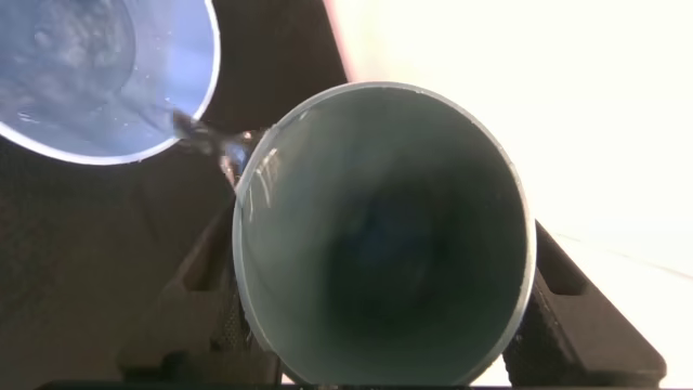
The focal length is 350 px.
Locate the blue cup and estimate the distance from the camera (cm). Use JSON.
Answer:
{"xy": [96, 76], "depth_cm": 17.7}

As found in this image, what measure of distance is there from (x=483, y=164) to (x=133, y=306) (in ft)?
0.843

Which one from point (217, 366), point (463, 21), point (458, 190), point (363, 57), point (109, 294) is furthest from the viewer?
point (363, 57)

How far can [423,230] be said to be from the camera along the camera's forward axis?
123 millimetres

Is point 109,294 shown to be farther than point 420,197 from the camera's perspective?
Yes

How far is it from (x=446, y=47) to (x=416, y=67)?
35 mm

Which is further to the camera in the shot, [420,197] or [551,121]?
[551,121]

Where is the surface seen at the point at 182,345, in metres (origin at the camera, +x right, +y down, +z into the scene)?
(-0.031, 0.028, 0.066)

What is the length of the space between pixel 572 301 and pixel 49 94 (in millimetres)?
221

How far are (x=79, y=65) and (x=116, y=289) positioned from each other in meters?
0.143

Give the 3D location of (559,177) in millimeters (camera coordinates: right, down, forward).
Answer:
(213, -22, 346)

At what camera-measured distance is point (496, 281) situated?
8.8cm

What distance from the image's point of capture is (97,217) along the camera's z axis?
21.5 cm

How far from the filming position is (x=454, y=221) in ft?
0.365

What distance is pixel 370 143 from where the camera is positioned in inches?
4.11

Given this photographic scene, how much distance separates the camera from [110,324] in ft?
0.776

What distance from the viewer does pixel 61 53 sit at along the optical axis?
0.168m

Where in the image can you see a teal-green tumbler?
(379,239)

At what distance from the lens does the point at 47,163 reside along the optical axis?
0.612ft
